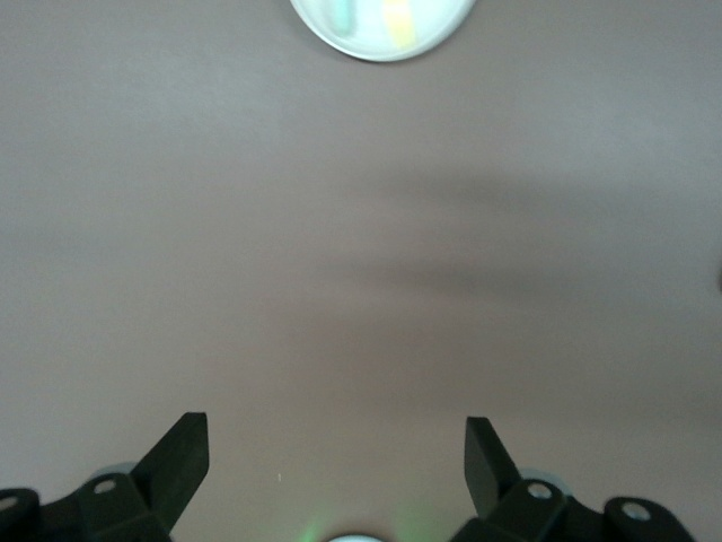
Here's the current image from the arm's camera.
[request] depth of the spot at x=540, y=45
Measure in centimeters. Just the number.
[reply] 46.8
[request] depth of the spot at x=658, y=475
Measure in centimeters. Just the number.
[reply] 63.6
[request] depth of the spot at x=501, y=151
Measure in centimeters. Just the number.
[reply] 49.9
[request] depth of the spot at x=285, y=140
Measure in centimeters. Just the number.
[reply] 49.2
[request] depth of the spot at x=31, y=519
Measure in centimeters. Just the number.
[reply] 9.7
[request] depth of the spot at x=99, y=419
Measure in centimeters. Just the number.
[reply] 59.4
